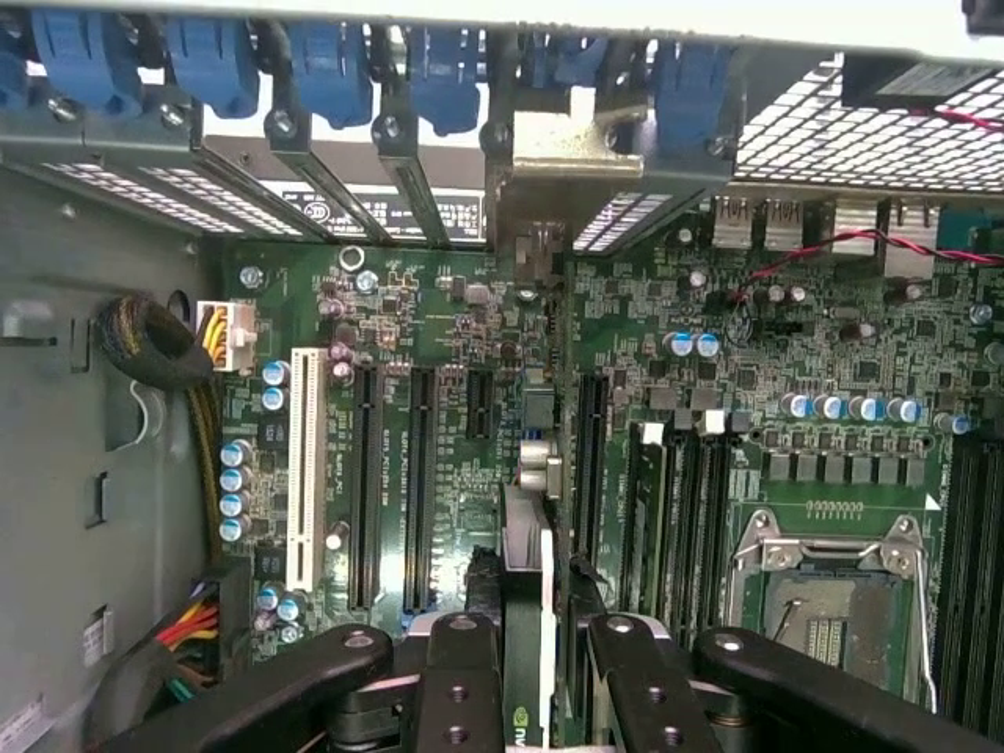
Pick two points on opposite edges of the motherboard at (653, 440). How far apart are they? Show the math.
True size ≈ 28.3 cm
Edges: (225, 413), (980, 462)
Size in the image = sqrt((980 - 225)^2 + (462 - 413)^2) = 757 px
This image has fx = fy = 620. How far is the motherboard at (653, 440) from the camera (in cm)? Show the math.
Distance from the camera = focal length * true size / size in the image = 620 * 28.3 / 757 = 23.2 cm
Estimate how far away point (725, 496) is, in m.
0.227
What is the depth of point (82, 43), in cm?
9.9
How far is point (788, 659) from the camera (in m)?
0.094
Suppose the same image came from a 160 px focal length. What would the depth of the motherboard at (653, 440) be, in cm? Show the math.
Distance from the camera = focal length * true size / size in the image = 160 * 28.3 / 757 = 6.0 cm
